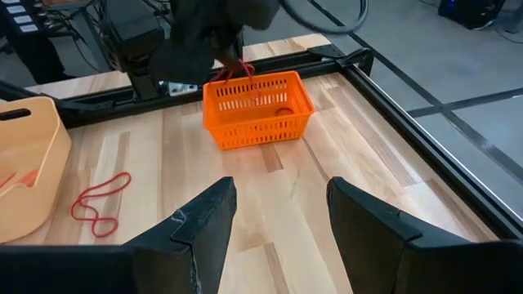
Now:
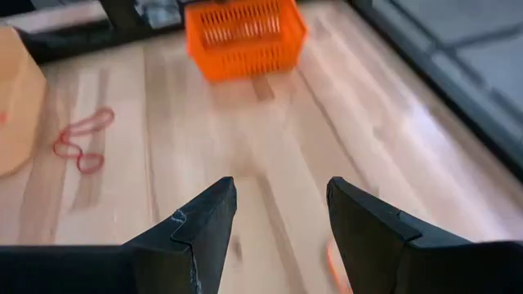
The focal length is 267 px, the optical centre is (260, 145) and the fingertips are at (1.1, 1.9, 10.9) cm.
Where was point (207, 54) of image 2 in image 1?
[220, 124]
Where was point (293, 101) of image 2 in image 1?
[300, 170]
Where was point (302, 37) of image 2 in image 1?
[308, 111]
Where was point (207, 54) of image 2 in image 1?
[221, 124]
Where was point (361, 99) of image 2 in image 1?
[363, 169]
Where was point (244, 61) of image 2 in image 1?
[254, 131]
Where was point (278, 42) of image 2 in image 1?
[286, 115]
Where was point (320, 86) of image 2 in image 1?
[324, 155]
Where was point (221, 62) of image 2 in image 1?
[233, 131]
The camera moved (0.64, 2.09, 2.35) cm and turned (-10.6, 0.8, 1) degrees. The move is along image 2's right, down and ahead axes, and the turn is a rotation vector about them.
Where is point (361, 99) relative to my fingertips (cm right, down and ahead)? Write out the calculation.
Same point in image 1: (363, 169)
Lens distortion: small
With the camera's turn undone = (363, 169) rotated by (10.6, -0.8, -1) degrees = (359, 118)
Parallax in y = 118 - 99 = 19 px
Pixels from centre = 118 - 145 = -27 px
Depth = (focal length * move down - pixels from centre * move ahead) / parallax = (267 * 2.09 - (-27) * 2.35) / 19 = (558.03 - (-63.45)) / 19 = 621.48 / 19 = 32.7 cm
Right of the camera ~ 12.5 cm
Down from the camera ~ -5.8 cm
From the fingertips = (right, down, depth) - fingertips = (12.5, -5.8, 32.7) - (1.1, 1.9, 10.9) = (11.4, -7.7, 21.8) cm
If I closed now, would that point be between the fingertips? no
